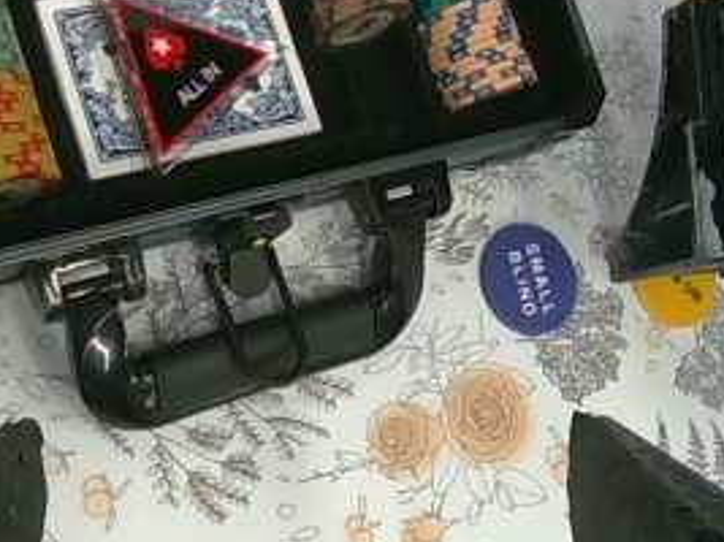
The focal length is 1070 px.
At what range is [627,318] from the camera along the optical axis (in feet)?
1.56

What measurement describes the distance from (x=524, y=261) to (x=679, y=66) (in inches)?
3.92

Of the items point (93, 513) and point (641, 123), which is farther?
point (641, 123)

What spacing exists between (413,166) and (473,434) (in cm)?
11.5

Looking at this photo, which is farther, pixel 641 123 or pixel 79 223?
pixel 641 123

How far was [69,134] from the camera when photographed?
1.151 ft

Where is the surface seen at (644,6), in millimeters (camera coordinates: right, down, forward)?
(135, -127, 522)

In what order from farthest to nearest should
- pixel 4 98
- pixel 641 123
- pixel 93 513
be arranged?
pixel 641 123 > pixel 93 513 > pixel 4 98

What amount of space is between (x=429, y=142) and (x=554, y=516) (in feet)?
0.53

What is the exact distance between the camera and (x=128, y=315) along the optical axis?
1.224 ft

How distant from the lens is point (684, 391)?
1.580 ft

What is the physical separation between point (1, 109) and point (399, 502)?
0.669ft

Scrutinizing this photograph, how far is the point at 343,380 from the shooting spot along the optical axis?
405 mm

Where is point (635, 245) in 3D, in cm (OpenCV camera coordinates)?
(11.7, -1.1, 46.1)

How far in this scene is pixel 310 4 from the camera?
0.40 meters

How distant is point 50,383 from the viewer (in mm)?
355

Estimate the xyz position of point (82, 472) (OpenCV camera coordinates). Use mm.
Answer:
(-95, 68, 354)

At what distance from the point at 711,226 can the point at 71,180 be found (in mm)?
232

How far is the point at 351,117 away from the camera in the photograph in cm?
40.6

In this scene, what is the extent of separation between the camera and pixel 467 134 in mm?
403

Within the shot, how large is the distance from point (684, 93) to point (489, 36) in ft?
0.25

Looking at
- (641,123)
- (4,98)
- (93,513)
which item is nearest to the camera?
(4,98)
